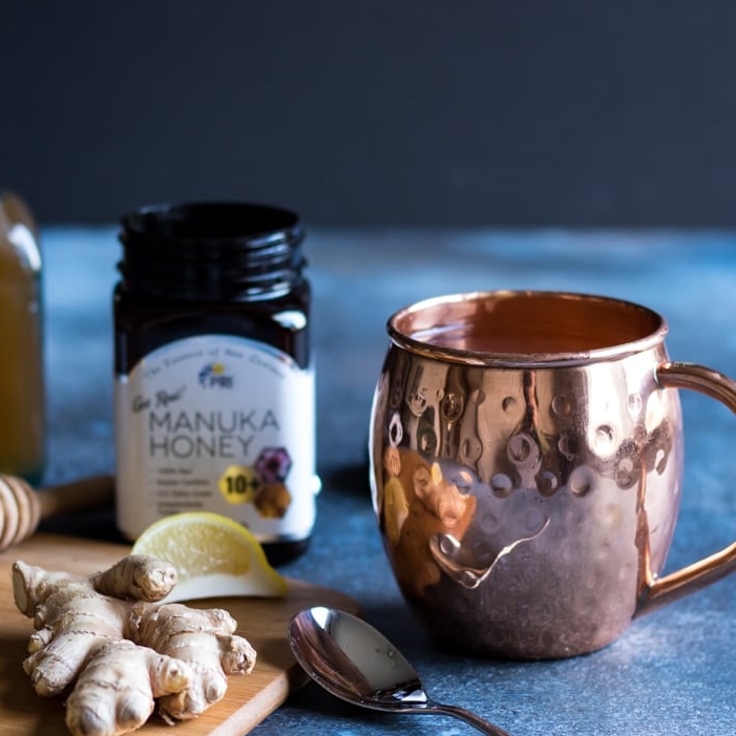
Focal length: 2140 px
Estimate the lemon slice seen at [210, 556]'s real width, not how big it looks in the image. (Unit: cm) -> around 2.9 cm
what's the real distance the amber glass jar seen at [215, 373] to the lemon slice seen at [210, 556]
(Unit: cm) -> around 6.8 cm
From this photo, how wide is the amber glass jar seen at [215, 373] in cm? -> around 6.8 cm
Longest visible extent of the amber glass jar seen at [215, 373] in cm? -> around 12.9 cm
What's the camera depth reading for the metal spoon in cm? -> around 65.6 cm
